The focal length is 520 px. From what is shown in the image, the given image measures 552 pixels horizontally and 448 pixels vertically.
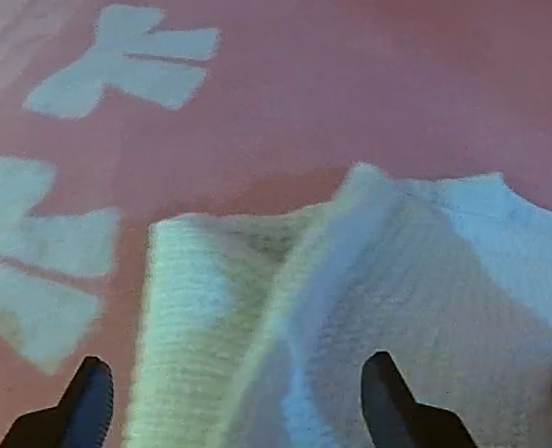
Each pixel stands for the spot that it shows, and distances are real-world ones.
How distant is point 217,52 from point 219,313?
0.184 meters

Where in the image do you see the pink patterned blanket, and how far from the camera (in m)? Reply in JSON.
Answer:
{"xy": [322, 83], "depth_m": 0.281}

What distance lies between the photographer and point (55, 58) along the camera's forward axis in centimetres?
27.2

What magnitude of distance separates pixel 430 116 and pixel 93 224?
186 mm

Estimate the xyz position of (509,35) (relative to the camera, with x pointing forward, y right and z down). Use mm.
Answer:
(338, 174, -138)

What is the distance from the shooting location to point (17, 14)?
0.967 ft

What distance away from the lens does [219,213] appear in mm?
224

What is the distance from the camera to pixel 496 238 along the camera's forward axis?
204 millimetres

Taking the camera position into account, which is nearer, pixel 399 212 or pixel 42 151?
pixel 399 212

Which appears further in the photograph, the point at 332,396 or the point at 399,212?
the point at 399,212

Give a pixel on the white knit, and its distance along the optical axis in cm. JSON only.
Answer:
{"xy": [449, 287], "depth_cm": 18.2}

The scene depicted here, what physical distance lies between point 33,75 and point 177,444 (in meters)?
0.227

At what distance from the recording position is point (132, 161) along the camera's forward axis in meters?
0.235

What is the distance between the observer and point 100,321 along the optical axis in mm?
190

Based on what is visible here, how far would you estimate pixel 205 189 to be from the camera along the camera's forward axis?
0.231 metres

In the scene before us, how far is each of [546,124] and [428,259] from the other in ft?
0.552

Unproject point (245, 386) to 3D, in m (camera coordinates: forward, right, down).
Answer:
(0.134, -0.008, 0.043)

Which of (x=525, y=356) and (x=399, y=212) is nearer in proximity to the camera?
(x=525, y=356)

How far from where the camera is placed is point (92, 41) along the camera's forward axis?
11.18 inches
